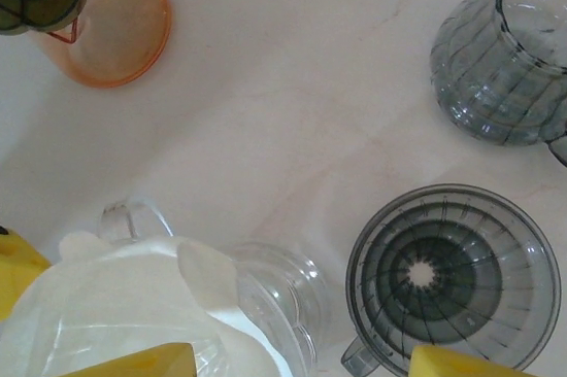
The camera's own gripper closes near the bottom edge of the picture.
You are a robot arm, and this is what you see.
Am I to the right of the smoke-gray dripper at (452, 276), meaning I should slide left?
no
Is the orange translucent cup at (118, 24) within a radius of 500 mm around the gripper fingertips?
yes
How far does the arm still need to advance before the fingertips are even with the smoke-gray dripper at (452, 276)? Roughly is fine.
about 16 cm
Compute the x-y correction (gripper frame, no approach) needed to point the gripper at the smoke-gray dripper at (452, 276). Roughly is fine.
right by 10 cm and down by 8 cm
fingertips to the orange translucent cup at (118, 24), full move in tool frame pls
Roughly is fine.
left by 15 cm, up by 7 cm and forward by 29 cm
